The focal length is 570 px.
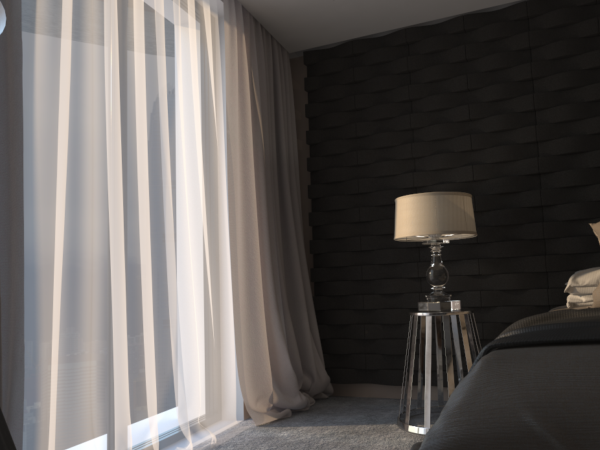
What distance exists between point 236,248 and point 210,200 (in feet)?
1.10

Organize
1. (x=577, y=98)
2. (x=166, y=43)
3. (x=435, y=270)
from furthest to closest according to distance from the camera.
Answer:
(x=577, y=98)
(x=435, y=270)
(x=166, y=43)

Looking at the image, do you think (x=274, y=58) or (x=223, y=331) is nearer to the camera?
(x=223, y=331)

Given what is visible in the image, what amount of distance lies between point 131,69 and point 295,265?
5.67 feet

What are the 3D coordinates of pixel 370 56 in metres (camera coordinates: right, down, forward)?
(0.49, -1.18, 3.96)

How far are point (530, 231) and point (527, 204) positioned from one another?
0.17m

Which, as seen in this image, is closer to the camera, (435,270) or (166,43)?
(166,43)

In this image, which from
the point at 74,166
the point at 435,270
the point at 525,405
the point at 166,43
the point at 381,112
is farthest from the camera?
the point at 381,112

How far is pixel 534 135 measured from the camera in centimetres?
335

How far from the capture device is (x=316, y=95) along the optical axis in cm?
417

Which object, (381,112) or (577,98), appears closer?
(577,98)

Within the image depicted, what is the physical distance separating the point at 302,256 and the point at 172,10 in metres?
1.81

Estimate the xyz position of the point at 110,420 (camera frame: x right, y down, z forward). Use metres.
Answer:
(-0.72, 0.75, 2.26)

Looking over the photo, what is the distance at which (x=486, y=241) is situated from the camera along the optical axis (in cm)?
345

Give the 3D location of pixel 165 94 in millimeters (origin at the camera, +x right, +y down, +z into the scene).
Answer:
(-610, -597, 2696)

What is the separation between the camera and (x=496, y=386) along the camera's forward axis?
1378mm

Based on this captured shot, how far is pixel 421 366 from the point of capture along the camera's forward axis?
10.7 ft

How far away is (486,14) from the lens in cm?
359

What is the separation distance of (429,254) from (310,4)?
1739mm

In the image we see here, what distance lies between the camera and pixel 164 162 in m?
2.66

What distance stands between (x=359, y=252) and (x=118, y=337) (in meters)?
1.99

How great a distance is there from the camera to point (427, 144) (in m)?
3.71

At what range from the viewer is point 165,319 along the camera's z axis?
2625mm
